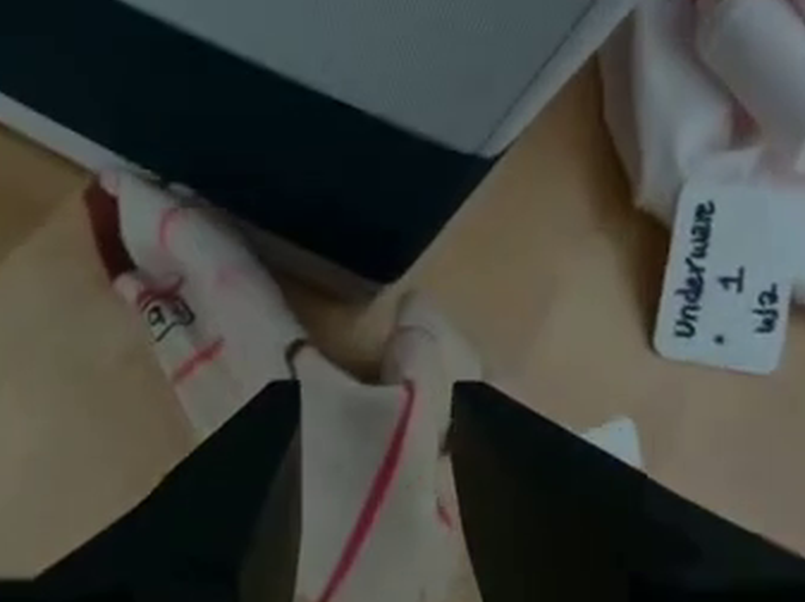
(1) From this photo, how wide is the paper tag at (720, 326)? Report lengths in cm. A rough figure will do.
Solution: About 3 centimeters, judging by the image.
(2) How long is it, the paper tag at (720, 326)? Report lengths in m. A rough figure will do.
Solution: Roughly 0.05 meters at its longest.
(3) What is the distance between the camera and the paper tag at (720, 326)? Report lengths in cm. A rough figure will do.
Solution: 22 centimeters.
